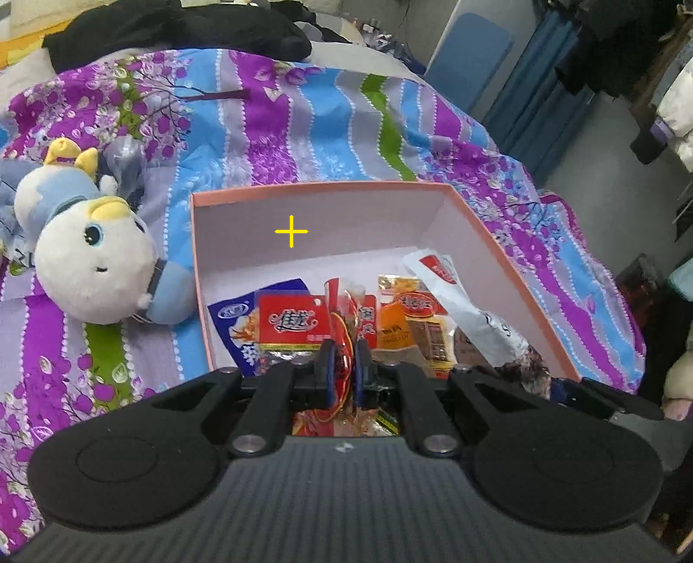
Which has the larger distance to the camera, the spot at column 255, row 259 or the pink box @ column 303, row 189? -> the spot at column 255, row 259
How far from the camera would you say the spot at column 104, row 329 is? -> around 26.5cm
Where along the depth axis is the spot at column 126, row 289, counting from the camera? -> around 23.3cm
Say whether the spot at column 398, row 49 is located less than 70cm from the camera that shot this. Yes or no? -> no
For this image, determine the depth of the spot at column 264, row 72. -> around 47.3cm
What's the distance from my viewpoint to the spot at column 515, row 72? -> around 169.0cm
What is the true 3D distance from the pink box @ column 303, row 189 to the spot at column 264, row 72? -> around 32.0cm
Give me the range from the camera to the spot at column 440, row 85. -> around 147.1cm
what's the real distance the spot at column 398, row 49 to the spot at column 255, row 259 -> around 176.3cm
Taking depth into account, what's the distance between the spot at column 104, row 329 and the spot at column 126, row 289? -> around 8.4cm
